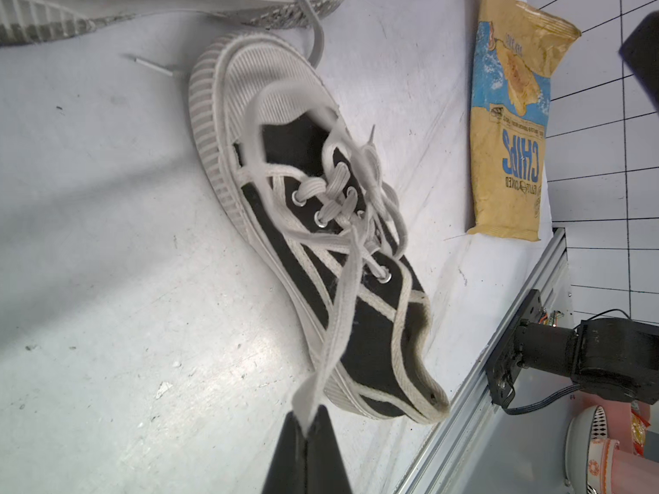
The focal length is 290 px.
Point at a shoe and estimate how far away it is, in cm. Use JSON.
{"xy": [309, 203], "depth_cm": 15.1}
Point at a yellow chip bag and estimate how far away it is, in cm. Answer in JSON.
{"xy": [524, 41], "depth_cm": 38.7}
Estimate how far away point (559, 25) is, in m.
0.384
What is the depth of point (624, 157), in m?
0.464
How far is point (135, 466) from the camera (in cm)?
15.1
